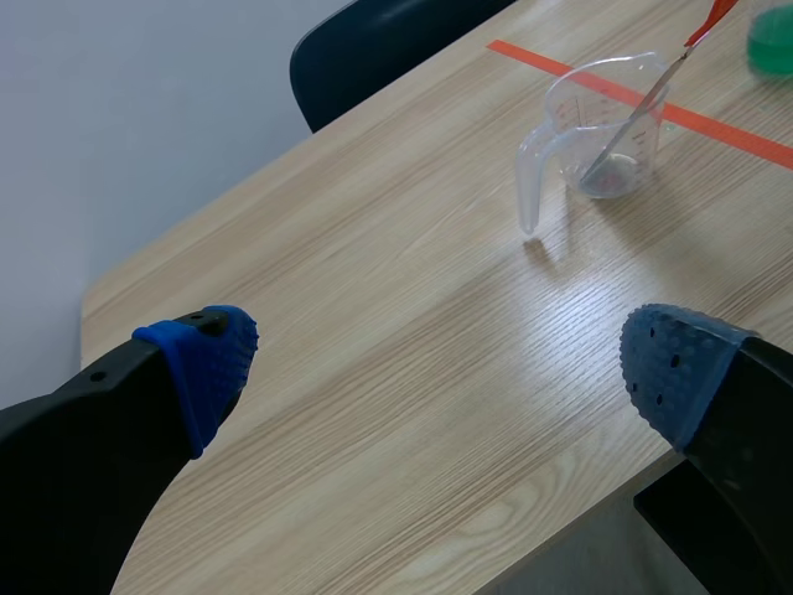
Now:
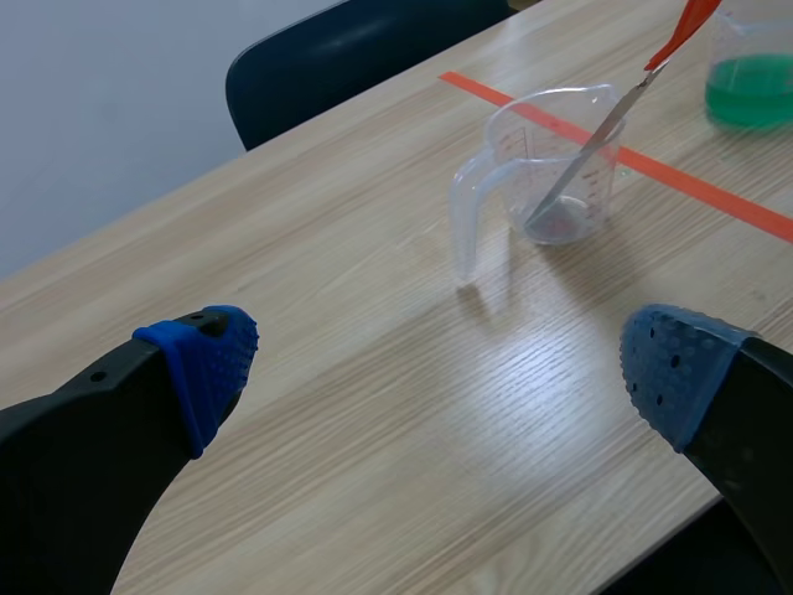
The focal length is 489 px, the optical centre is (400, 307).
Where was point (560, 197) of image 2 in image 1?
[611, 155]
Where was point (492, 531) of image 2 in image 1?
[568, 427]
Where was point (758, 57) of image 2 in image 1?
out of view
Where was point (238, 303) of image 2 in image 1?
[332, 266]
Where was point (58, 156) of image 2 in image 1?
[147, 150]
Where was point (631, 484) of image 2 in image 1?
hidden
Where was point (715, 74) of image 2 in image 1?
[756, 28]
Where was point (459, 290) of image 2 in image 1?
[525, 243]
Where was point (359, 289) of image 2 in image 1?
[437, 248]
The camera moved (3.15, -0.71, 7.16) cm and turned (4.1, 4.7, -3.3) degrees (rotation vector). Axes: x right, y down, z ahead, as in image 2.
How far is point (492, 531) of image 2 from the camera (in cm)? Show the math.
In image 1: (568, 427)
Lens distortion: small
With the camera's turn undone = (568, 427) rotated by (-4.1, -4.7, 3.3) degrees = (519, 470)
Parallax in y = 470 − 531 = -61 px
Pixels from centre = 470 − 307 = 163 px
Depth = (focal length × move down − pixels from centre × move ahead) ÷ parallax = (489 × (-0.71) − 163 × 7.16) ÷ (-61) = (-347.19 − 1167.08) ÷ (-61) = -1514.27 ÷ (-61) = 24.8 cm
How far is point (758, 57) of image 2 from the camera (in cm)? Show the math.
In image 1: out of view, so can't triangulate
Depth ≈ 35.5 cm
